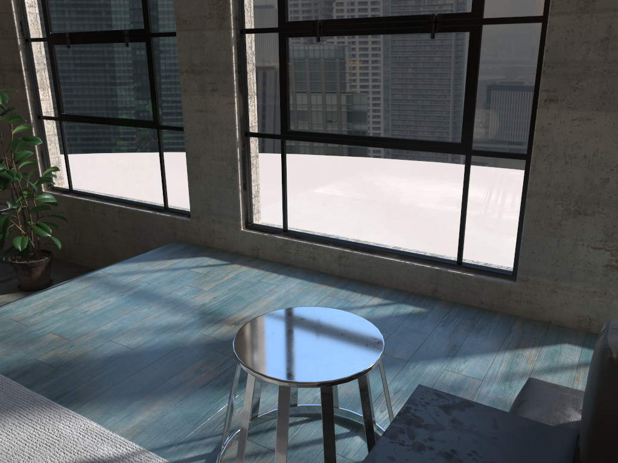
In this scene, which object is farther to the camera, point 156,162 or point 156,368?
point 156,162

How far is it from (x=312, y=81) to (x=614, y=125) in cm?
158

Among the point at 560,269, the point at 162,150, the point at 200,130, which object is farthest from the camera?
the point at 162,150

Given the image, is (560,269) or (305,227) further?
(305,227)

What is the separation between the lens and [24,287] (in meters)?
4.21

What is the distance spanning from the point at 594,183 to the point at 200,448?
6.57 feet

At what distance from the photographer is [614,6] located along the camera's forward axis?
220 centimetres

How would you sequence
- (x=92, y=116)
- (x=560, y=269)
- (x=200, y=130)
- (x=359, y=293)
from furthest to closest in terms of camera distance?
1. (x=92, y=116)
2. (x=200, y=130)
3. (x=359, y=293)
4. (x=560, y=269)

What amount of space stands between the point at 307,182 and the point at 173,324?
3.92ft

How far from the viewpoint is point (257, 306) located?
2.89 meters

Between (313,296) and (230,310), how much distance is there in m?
0.47

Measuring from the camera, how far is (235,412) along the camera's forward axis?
79.8 inches

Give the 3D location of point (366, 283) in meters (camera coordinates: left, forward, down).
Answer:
(-0.34, 3.18, 0.31)

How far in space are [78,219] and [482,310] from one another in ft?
11.2

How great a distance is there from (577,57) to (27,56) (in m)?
4.14

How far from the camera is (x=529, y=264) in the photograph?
2.66 m

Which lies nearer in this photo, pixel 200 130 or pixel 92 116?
pixel 200 130

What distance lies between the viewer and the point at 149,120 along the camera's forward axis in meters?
3.90

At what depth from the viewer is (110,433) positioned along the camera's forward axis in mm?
1907

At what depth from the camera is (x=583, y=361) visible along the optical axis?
2.34m

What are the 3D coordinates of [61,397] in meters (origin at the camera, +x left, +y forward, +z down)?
(0.98, 2.12, 0.66)

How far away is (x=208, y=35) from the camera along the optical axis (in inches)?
131

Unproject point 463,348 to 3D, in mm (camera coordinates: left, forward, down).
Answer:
(-707, 2455, 538)
